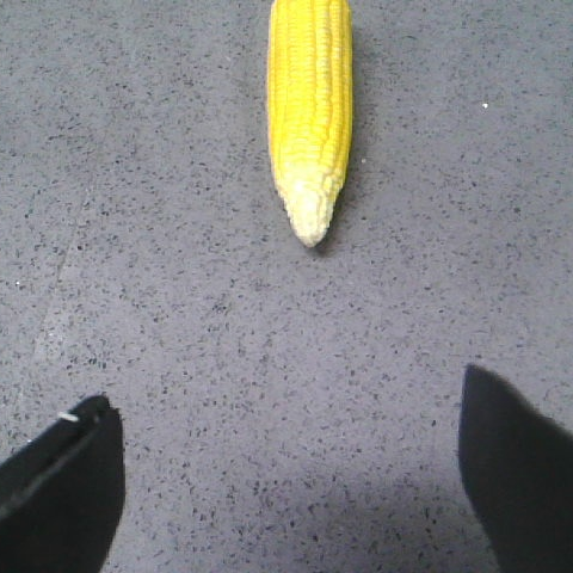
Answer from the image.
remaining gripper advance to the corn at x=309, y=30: 10.2 in
